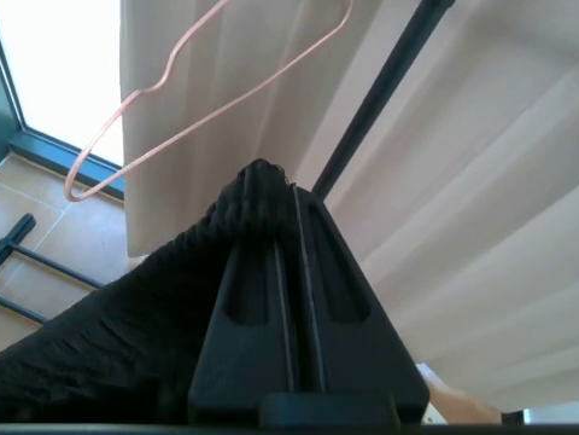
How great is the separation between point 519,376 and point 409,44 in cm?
118.5

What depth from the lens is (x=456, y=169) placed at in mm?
685

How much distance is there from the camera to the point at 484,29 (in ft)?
1.700

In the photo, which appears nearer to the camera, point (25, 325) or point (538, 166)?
point (538, 166)

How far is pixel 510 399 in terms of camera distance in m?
1.280

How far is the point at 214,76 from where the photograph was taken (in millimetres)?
665

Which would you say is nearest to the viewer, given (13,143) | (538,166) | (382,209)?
(538,166)

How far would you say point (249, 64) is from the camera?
26.08 inches

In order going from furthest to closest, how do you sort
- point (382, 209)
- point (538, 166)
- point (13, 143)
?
point (13, 143) → point (382, 209) → point (538, 166)

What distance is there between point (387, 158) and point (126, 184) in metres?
0.637

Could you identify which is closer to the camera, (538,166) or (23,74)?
(538,166)

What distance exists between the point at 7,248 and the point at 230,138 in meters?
0.836

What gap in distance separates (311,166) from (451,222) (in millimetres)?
294

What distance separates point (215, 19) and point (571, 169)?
599mm

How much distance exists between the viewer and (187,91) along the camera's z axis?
0.777 meters

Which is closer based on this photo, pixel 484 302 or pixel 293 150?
pixel 293 150

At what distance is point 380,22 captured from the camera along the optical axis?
1.729 feet

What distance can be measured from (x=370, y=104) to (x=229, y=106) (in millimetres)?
430

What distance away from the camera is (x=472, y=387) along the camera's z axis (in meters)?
1.298

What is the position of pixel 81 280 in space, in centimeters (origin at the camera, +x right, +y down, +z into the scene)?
(-64.3, 19.5, 113.2)

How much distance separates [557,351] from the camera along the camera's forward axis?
1022mm

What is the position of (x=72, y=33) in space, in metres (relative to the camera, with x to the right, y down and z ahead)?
(-0.592, -0.503, 0.994)

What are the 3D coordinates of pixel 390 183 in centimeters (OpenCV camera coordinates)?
(19.1, -6.7, 77.3)
